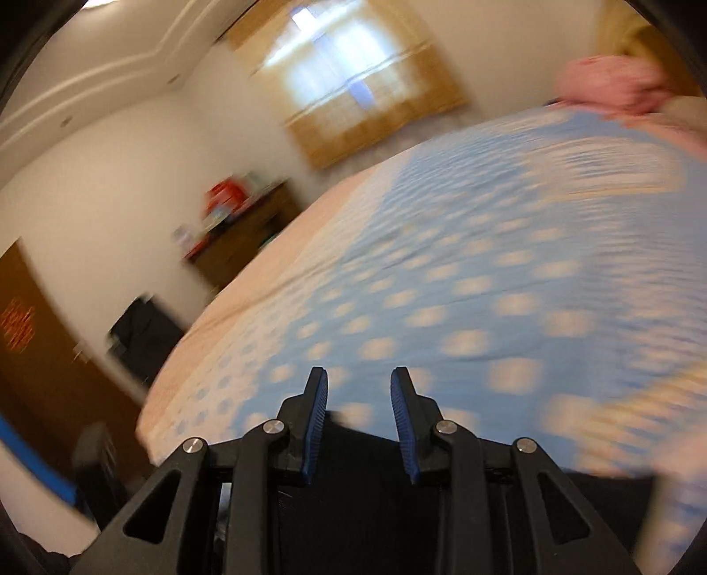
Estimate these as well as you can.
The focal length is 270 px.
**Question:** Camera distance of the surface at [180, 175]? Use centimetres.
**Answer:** ~202.7 cm

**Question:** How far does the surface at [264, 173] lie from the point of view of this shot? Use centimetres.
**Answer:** ~250.1 cm

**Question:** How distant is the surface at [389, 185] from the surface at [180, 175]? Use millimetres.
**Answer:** ~2391 mm

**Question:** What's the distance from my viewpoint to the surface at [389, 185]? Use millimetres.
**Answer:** ~765 mm

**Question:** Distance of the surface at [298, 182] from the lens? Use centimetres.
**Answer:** ~248.5 cm

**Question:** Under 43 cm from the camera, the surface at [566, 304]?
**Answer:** Yep

